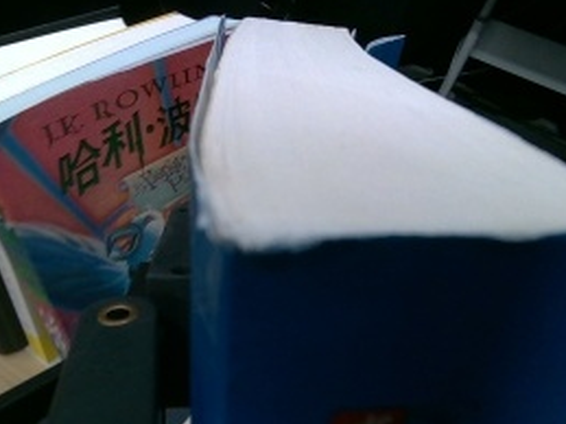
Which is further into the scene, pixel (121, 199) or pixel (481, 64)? pixel (481, 64)
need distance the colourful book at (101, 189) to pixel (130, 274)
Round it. 2 in
